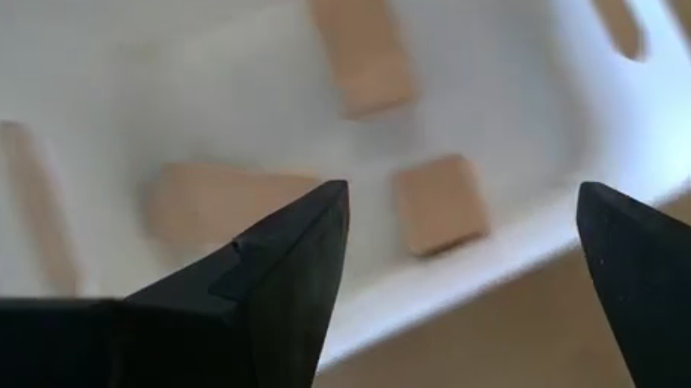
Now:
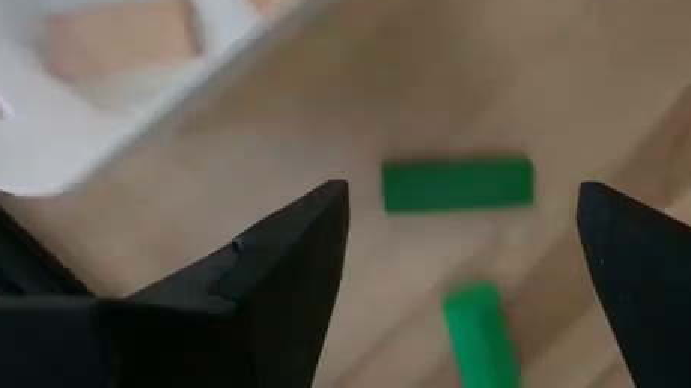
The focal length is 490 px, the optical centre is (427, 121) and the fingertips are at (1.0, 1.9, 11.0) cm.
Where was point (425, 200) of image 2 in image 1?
out of view
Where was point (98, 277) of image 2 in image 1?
out of view
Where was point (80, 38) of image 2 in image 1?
[187, 197]
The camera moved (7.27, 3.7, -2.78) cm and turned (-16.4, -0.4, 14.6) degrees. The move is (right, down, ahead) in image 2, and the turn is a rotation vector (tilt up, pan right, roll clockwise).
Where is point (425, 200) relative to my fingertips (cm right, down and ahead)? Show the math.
In image 1: out of view, so can't triangulate
Estimated depth ≈ 23.7 cm
Right of the camera = (x − centre x) × depth / focal length = (425 − 427) × 23.7 / 490 = -0.1 cm
Down from the camera = (y − centre y) × depth / focal length = (200 − 121) × 23.7 / 490 = 3.8 cm
From the fingertips = (right, down, depth) − fingertips = (-0.1, 3.8, 23.7) − (1.0, 1.9, 11.0) = (-1.1, 1.9, 12.7) cm
Between the fingers? no
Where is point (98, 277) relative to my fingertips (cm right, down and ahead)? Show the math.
In image 1: out of view, so can't triangulate
Estimated depth ≈ 24.5 cm
Right of the camera ≈ -16.7 cm
Down from the camera ≈ 7.9 cm
From the fingertips = (right, down, depth) − fingertips = (-16.7, 7.9, 24.5) − (1.0, 1.9, 11.0) = (-17.7, 6.0, 13.5) cm
Between the fingers? no
